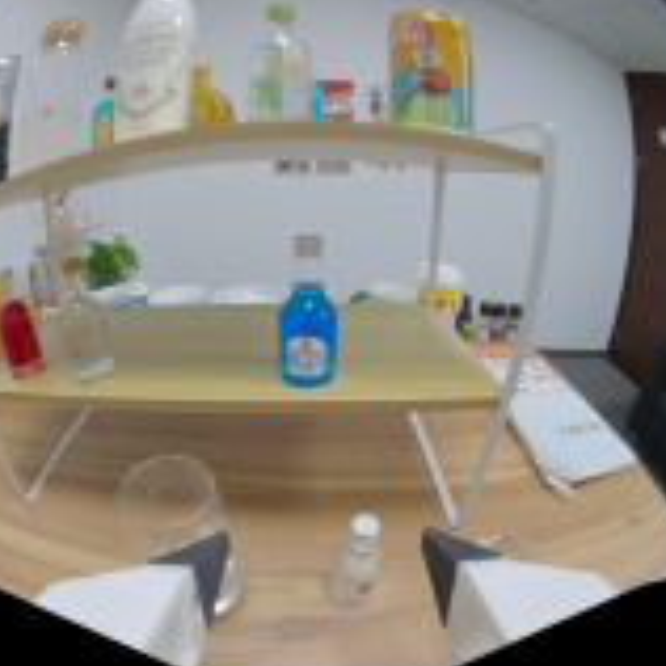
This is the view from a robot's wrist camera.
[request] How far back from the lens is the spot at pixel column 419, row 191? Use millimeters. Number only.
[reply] 1911
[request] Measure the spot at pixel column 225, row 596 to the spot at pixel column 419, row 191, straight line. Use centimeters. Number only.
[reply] 204.5
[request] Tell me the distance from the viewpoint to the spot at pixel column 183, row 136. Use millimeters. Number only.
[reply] 165
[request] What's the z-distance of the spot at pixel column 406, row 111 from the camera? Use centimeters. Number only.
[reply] 18.9
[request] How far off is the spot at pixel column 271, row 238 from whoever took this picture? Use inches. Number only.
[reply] 77.5
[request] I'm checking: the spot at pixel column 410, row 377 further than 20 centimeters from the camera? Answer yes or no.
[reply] Yes
